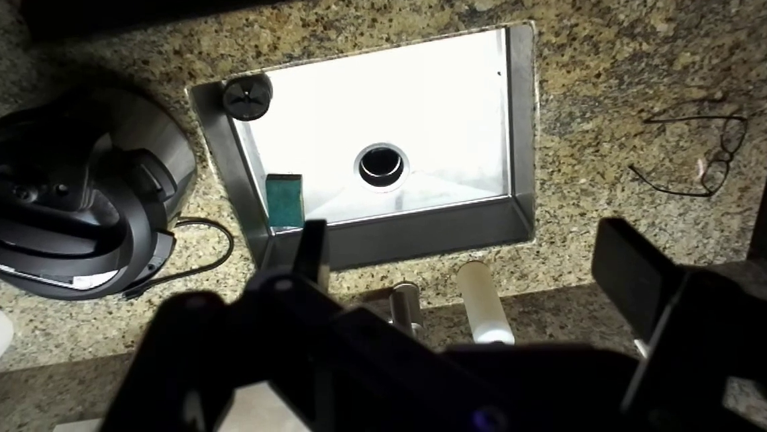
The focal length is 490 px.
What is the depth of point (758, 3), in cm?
72.6
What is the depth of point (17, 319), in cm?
95.0
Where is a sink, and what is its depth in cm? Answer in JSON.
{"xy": [525, 137], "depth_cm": 87.5}
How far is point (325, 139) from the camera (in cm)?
99.3
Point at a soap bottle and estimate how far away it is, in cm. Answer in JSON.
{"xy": [484, 301], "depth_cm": 86.3}
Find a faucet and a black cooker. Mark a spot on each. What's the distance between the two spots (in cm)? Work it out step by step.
Faucet: at (406, 304), depth ≈ 68.4 cm
Black cooker: at (62, 217), depth ≈ 55.2 cm
Offset in the image plane ≈ 41.4 cm
Depth offset = 68.4 - 55.2 = 13.2 cm
Total distance = √(offset in the image plane² + depth offset²) = √(41.4² + 13.2²) = 43.5 cm
